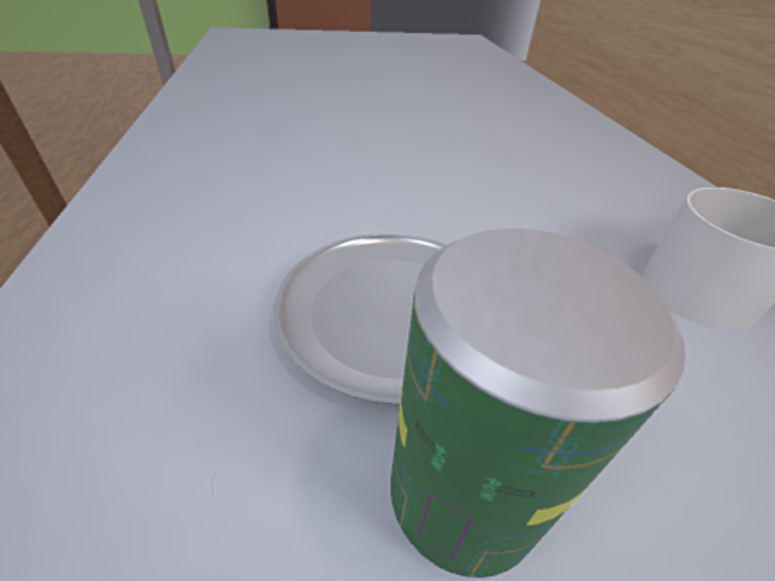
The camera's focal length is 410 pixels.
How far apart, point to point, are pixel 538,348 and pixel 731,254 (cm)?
23.2 cm
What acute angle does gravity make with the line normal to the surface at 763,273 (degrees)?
90 deg
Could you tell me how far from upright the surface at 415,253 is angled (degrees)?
69 deg
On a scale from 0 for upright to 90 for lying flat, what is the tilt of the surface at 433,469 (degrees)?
0 deg
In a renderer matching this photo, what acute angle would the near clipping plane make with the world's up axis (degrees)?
42 deg
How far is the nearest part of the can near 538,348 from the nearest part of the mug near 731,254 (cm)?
17.1 cm
